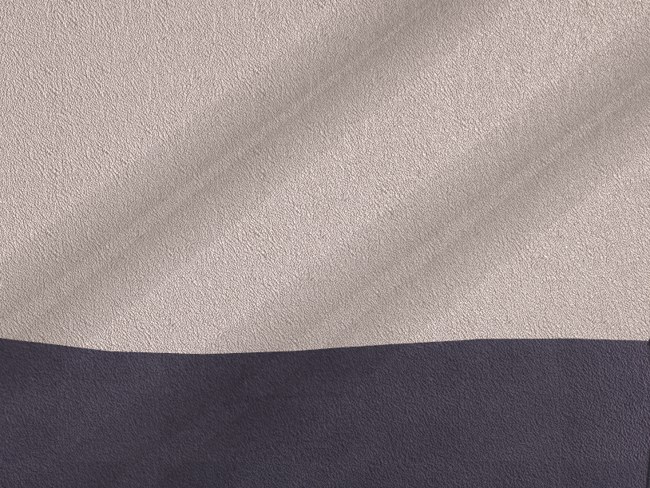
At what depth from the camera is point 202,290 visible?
90cm

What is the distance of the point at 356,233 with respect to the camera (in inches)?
35.5

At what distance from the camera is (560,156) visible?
2.97 feet

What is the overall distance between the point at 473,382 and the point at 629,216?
290 mm

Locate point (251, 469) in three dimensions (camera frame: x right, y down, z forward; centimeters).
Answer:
(-9, 28, 87)

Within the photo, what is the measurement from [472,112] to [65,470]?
0.68 m

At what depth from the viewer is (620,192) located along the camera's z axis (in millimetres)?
902

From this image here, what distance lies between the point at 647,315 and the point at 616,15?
38cm

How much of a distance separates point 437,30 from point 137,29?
0.38 metres

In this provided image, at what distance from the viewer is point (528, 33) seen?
908 mm

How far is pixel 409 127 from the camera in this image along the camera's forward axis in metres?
0.91

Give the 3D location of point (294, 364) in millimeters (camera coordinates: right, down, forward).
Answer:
(-39, 153, 893)

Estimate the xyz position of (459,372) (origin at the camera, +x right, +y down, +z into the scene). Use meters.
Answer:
(0.17, 0.16, 0.89)

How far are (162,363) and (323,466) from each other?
0.24 metres

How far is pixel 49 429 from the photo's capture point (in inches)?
34.4

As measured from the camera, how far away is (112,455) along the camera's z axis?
872 millimetres

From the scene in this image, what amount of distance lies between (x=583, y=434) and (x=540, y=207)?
0.29 meters

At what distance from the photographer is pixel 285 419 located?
2.89 feet
